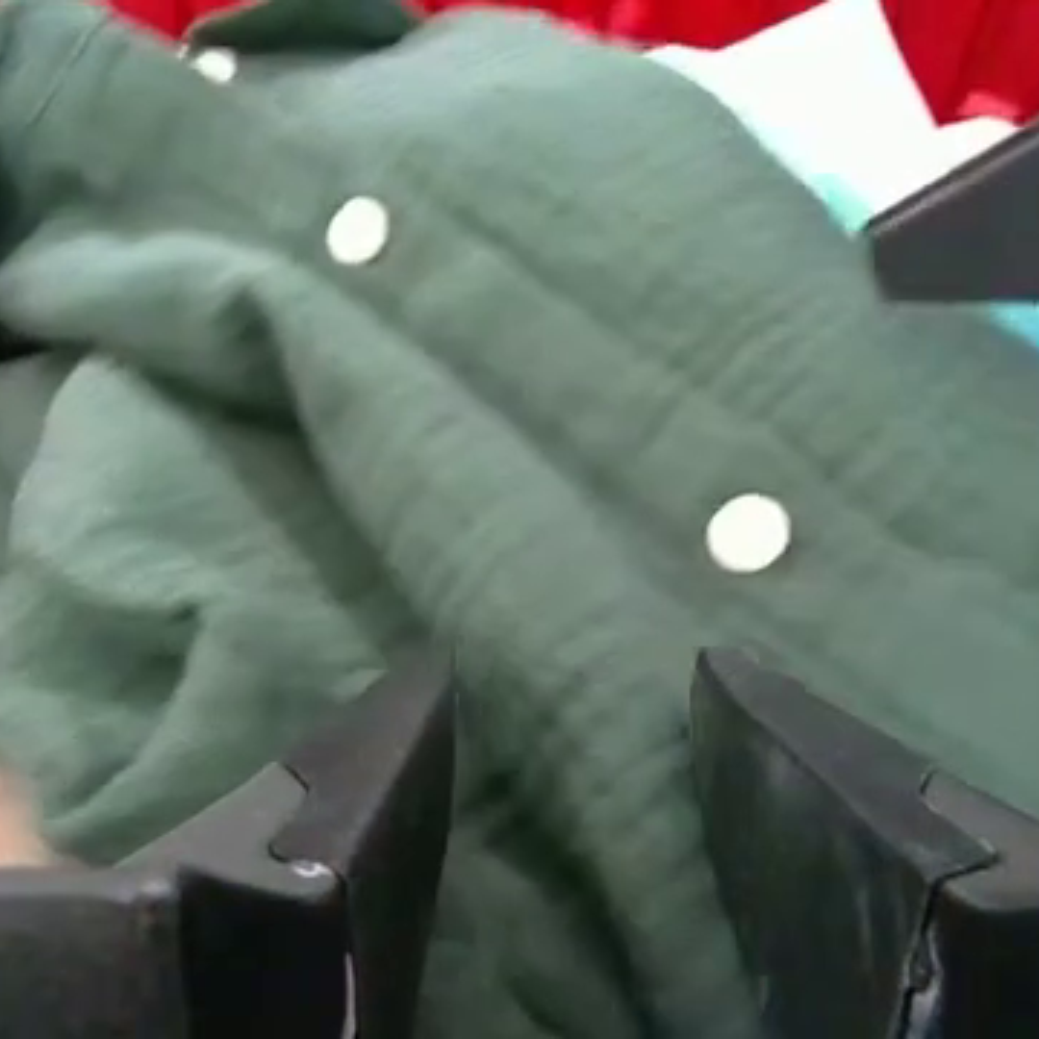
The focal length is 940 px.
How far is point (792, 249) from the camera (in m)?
0.156
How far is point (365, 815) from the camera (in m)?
0.065
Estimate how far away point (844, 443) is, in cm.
13.9
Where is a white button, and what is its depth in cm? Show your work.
Position in the image: (748, 529)
Edge pixels: (717, 564), (779, 503)
Apparent size = sqrt((779 - 717)^2 + (564 - 503)^2) = 87 px
True size: about 1.3 cm
Distance = focal length * true size / apparent size = 940 * 1.3 / 87 = 14.0 cm
